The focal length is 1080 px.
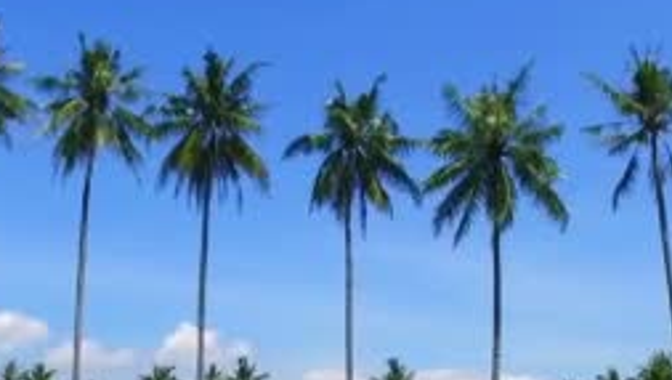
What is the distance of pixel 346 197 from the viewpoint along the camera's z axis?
46466mm

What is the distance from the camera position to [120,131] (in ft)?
147

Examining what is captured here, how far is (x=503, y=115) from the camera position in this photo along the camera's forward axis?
44.3 metres

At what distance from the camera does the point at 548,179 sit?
44062mm

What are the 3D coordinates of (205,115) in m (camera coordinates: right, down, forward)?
(-5.49, -3.11, 45.39)

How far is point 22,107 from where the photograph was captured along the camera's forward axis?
44052 mm

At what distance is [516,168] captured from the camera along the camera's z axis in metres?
44.4

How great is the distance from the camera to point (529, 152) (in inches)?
1730

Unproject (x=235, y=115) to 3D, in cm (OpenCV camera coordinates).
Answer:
(-426, -309, 4536)

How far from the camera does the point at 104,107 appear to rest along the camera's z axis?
1747 inches

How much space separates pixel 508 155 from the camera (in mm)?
44365

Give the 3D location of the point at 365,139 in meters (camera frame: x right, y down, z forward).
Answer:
(1.16, -2.09, 46.31)
